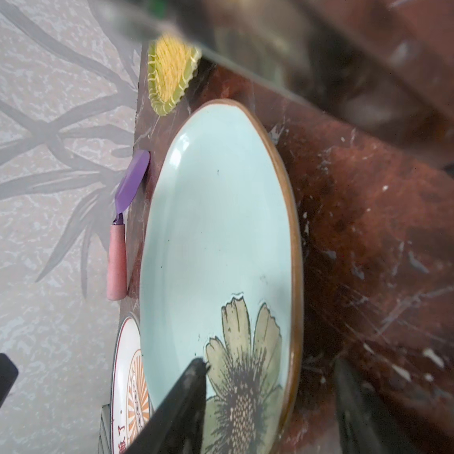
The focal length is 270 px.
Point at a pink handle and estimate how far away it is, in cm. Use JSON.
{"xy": [116, 251], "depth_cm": 36.6}
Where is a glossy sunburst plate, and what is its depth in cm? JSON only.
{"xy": [172, 58], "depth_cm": 26.4}
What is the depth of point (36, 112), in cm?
43.2
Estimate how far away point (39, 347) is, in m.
0.432
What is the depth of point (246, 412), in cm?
12.3
